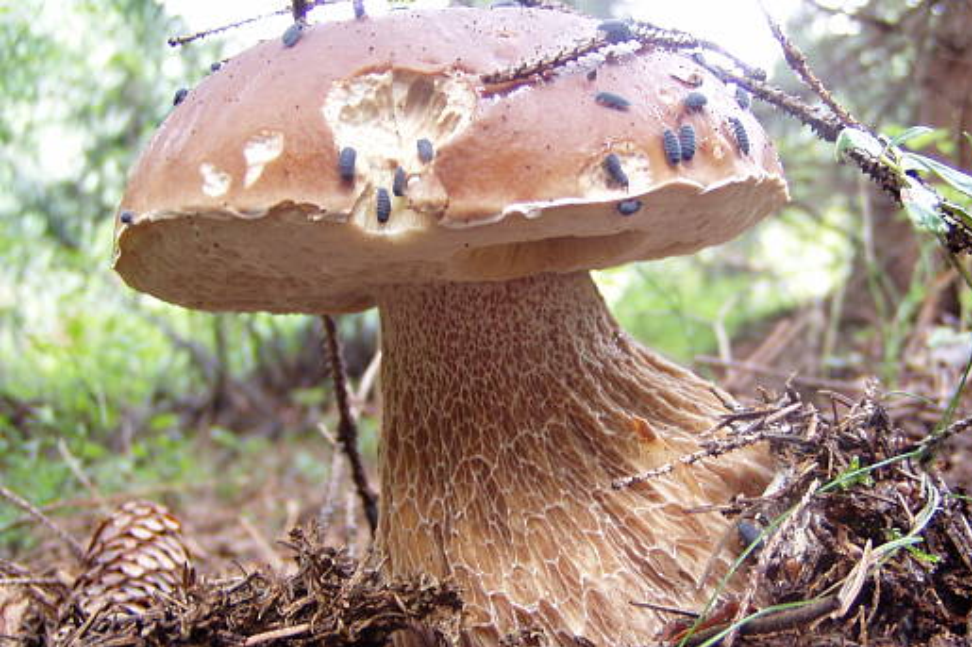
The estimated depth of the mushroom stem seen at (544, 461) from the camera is 208 mm.
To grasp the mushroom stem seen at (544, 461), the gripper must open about 76 mm.
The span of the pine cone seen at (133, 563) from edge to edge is 32 mm.
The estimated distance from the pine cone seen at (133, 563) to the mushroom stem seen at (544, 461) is 110 mm.
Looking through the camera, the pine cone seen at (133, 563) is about 239 mm away.
